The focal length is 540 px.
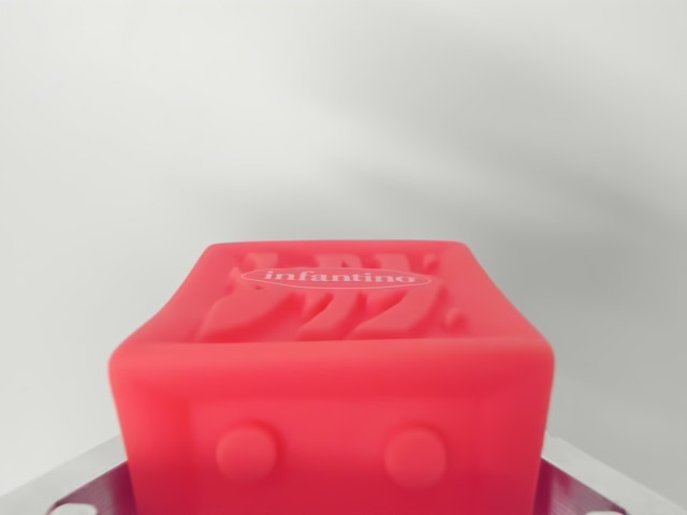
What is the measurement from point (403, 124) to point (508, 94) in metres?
0.050

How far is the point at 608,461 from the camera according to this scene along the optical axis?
0.310m

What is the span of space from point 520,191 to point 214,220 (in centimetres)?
15.2

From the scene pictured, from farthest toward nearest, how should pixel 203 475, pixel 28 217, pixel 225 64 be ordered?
pixel 28 217, pixel 225 64, pixel 203 475

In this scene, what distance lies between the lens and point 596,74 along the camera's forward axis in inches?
9.91

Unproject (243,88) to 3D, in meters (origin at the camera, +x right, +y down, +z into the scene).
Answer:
(-0.051, -0.080, 0.254)

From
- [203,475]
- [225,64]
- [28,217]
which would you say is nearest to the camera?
[203,475]

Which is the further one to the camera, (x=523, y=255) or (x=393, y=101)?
(x=523, y=255)

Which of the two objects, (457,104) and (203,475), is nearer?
(203,475)

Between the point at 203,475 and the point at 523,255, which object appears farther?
the point at 523,255

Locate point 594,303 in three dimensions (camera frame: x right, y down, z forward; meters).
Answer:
(0.125, 0.023, 0.283)

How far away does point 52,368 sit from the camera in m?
0.296

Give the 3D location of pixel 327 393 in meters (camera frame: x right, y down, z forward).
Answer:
(-0.003, 0.017, 0.070)

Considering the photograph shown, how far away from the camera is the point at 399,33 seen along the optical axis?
9.73 inches

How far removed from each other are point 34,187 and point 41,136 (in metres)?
0.025

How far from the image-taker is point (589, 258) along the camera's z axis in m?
0.276

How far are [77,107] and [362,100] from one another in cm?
13.4

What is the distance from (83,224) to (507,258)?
214 millimetres

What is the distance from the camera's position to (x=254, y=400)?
0.070 meters

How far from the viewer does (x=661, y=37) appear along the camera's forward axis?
24.7cm

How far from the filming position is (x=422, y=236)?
0.897 feet

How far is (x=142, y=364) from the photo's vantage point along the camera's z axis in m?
0.069

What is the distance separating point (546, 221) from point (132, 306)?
8.51 inches
